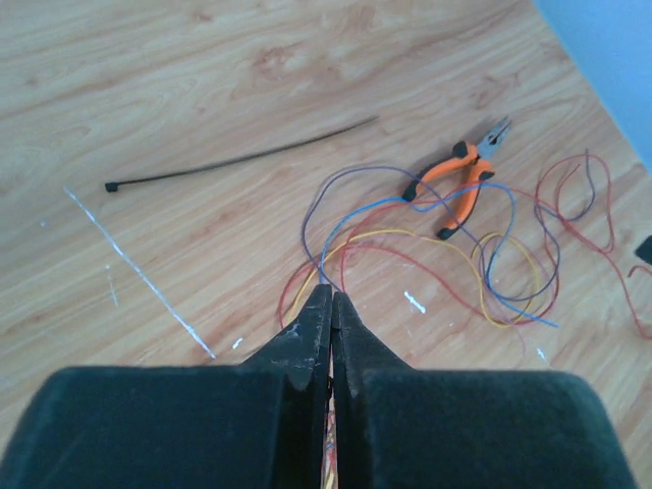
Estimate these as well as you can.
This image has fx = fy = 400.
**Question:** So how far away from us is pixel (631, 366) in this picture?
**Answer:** 41 cm

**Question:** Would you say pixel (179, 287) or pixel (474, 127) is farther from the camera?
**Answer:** pixel (474, 127)

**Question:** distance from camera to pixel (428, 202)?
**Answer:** 38 cm

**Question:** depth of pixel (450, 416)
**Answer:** 3 cm

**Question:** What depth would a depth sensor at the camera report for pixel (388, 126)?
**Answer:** 39 cm

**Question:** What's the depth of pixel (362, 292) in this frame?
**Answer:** 34 cm

